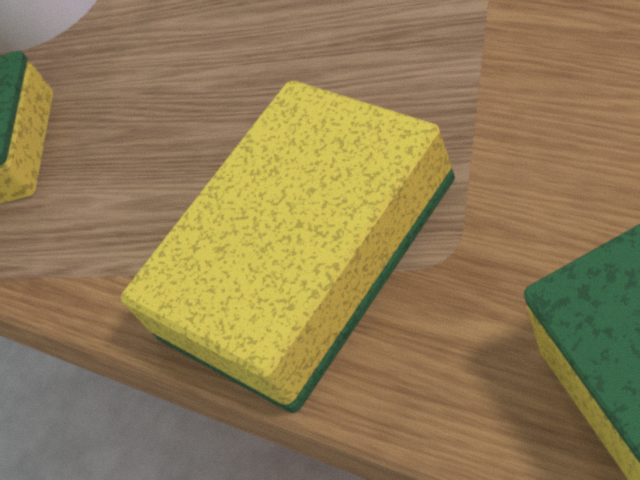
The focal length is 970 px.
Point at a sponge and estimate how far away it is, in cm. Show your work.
Pixel: (292, 240)
Endpoints: (202, 364), (375, 106)
Apparent span = sqrt((375 - 202)**2 + (364 - 106)**2) = 311 px
True span ~ 11.4 cm
Depth = focal length * true span / apparent span = 970 * 11.4 / 311 = 35.6 cm
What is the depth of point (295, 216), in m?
0.341
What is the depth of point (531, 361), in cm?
31.7
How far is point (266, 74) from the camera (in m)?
0.434
